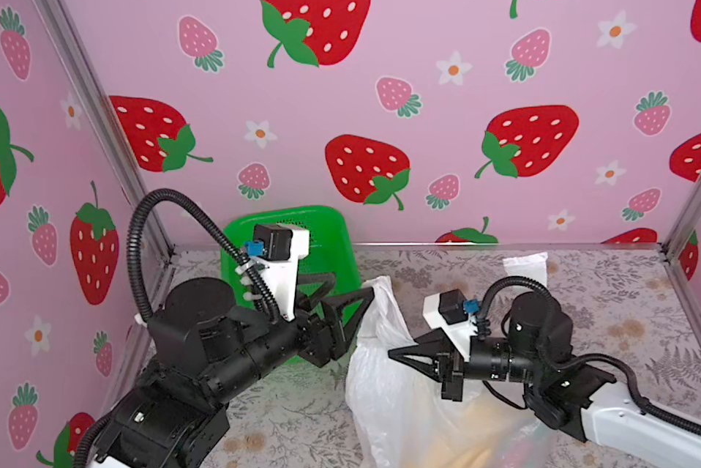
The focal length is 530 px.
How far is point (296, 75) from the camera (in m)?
0.958
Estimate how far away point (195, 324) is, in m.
0.430
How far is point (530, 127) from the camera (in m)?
1.042
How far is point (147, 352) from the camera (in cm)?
107.0
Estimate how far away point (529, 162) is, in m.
1.115
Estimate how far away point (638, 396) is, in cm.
57.7
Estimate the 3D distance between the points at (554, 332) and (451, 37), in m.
0.590
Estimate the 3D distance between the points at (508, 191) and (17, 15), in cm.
91.1
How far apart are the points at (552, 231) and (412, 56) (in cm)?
53.1
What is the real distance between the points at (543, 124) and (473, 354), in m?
0.584
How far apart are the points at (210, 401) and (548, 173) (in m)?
0.893
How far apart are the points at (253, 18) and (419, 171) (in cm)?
42.4
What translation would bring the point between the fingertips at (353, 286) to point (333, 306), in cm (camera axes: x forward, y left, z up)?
-8.7, 1.3, -2.2
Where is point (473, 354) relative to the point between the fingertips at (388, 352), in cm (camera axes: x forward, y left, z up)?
-4.4, -10.6, 0.2
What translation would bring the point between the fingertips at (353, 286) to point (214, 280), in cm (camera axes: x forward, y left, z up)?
-14.7, 11.2, 0.2
